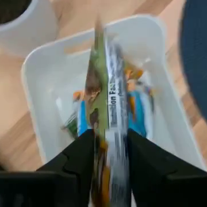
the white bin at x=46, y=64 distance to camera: 20.3 cm
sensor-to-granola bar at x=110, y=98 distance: 9.4 cm
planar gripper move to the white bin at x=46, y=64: Left by 6.1 cm, then up by 2.8 cm
